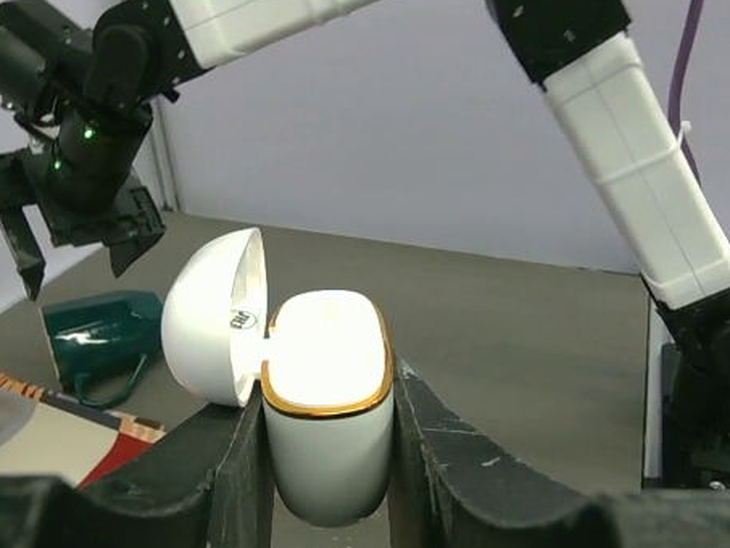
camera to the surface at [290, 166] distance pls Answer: 93.0 centimetres
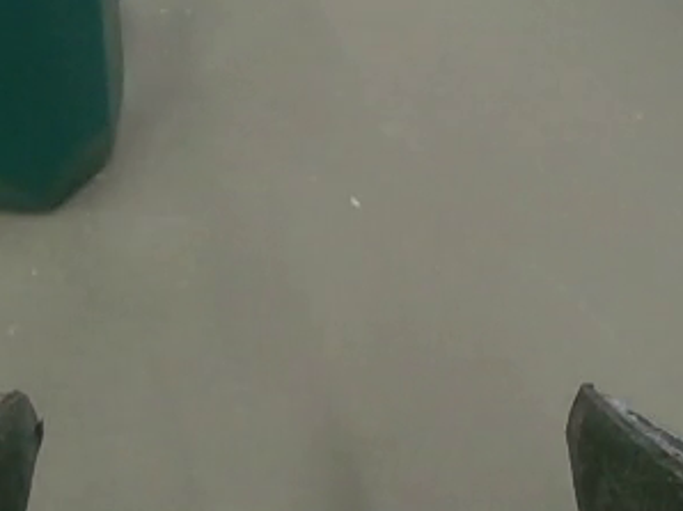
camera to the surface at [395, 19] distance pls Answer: 36.8 centimetres
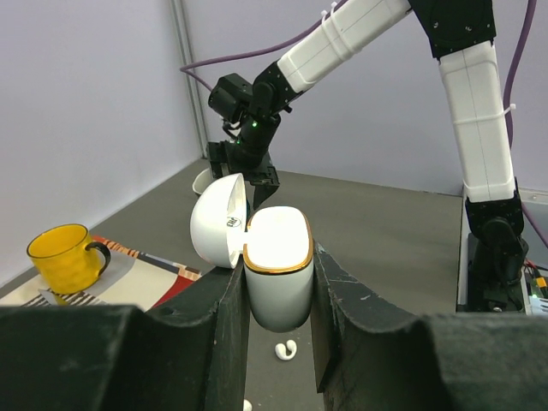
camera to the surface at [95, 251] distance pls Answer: 55.1 centimetres
